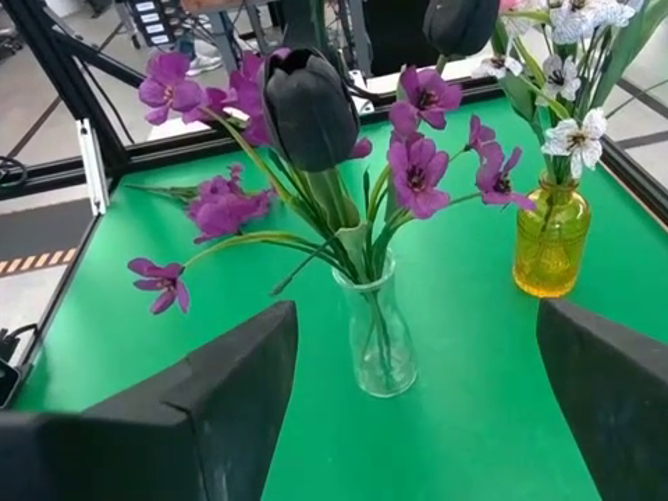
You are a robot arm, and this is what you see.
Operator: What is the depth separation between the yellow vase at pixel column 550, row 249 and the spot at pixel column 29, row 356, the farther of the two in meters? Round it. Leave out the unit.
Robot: 0.13
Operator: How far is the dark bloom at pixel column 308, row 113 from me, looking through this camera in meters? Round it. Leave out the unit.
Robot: 0.15
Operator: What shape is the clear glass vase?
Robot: Tall and slender, with curved sides.
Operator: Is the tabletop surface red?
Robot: No, it's green.
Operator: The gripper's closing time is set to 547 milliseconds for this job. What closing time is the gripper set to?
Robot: The gripper's closing time is set to 547 milliseconds.
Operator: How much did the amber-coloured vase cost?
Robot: The photo can't tell us what the vase cost.
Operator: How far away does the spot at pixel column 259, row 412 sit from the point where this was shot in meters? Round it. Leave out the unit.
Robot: 0.08
